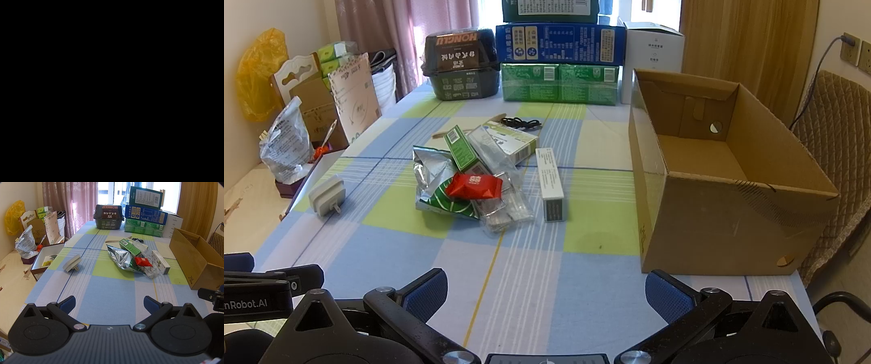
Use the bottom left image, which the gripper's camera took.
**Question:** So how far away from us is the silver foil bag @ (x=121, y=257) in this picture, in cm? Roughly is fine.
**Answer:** 39 centimeters.

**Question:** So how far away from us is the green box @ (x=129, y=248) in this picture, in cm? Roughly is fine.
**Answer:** 40 centimeters.

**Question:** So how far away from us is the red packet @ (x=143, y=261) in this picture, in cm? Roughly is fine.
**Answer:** 34 centimeters.

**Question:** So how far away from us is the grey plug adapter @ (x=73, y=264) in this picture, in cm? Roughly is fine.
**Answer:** 33 centimeters.

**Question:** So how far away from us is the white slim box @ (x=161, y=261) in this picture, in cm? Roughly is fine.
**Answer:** 37 centimeters.

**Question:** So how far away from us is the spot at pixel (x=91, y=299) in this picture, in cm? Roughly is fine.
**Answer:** 28 centimeters.

